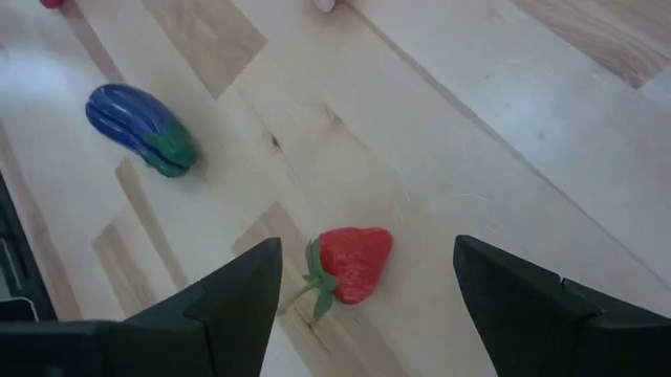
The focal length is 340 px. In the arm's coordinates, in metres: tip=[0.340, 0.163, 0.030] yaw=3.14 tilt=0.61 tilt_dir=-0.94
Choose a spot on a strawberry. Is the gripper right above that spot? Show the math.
Strawberry: pixel (348, 252)
Going straight down, the gripper lands at: (399, 243)
Error right in the image: about -0.014 m
Error up in the image: about -0.003 m
Image right, in the arm's axes = (cos(yaw), sin(yaw)) = (cos(3.14), sin(3.14)) = (-1.000, 0.002)
Image up, in the arm's axes = (-sin(yaw), cos(yaw)) = (-0.002, -1.000)
Move = error right * image right + error up * image up = -0.014 * (-1.000, 0.002) + (-0.003) * (-0.002, -1.000) = (0.014, 0.003) m
Goal = tip + move = (0.340, 0.163) + (0.014, 0.003) = (0.354, 0.166) m
Distance to move = sqrt(0.014^2 + 0.003^2) = 0.014 m
Lined up (within 0.02 m)? 0.014 < 0.02, so yes
